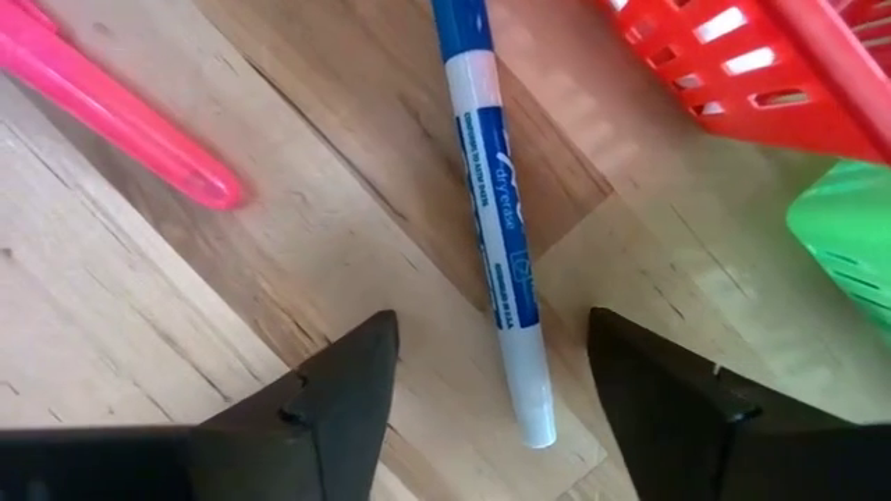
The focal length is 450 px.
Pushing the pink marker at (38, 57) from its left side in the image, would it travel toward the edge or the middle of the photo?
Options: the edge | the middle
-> the middle
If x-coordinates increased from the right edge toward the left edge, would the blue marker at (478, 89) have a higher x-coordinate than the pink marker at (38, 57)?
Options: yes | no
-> no
